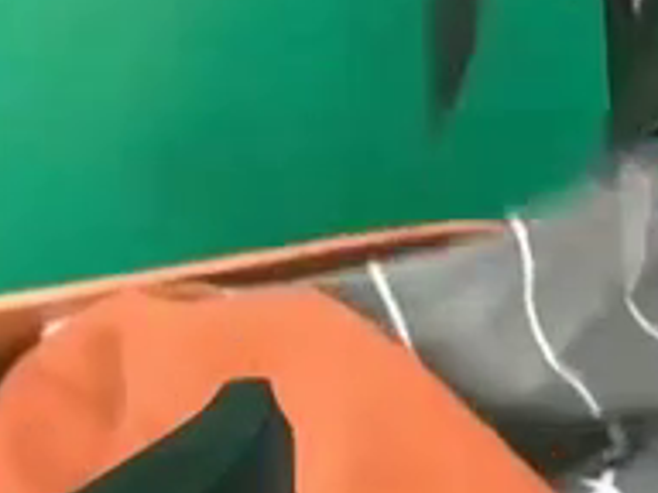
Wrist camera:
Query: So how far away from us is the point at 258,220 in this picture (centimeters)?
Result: 41.8
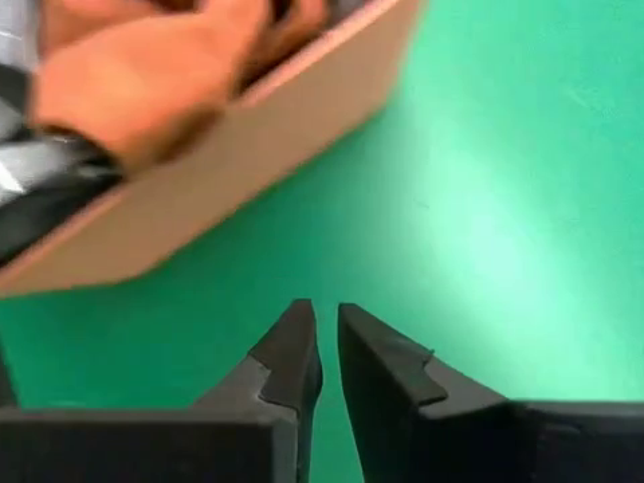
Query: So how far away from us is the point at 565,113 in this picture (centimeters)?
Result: 24.5
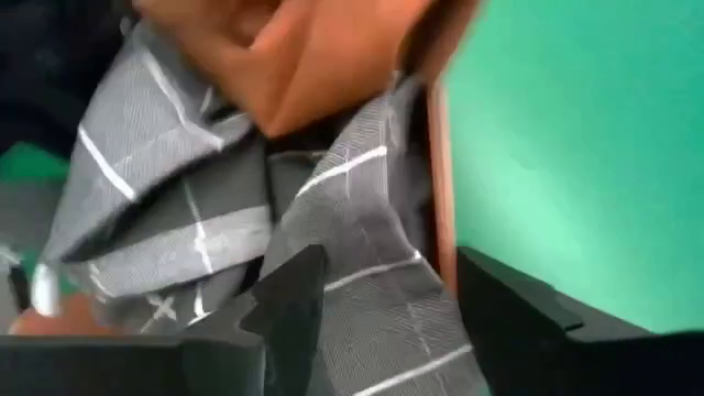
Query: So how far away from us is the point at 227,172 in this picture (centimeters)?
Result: 11.9
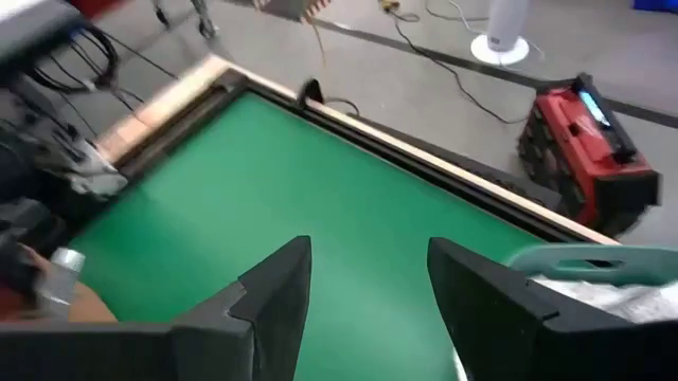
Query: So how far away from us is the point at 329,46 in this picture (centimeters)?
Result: 221.0
